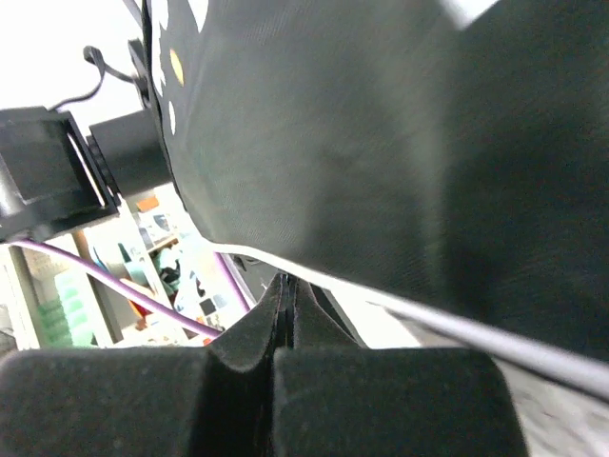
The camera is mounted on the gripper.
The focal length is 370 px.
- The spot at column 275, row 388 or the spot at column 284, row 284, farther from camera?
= spot at column 284, row 284
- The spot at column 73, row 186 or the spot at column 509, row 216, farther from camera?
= spot at column 73, row 186
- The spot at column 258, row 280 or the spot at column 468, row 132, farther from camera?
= spot at column 258, row 280
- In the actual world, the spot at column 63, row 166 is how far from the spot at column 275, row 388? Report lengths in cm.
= 27.8
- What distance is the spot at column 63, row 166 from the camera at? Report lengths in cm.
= 25.2
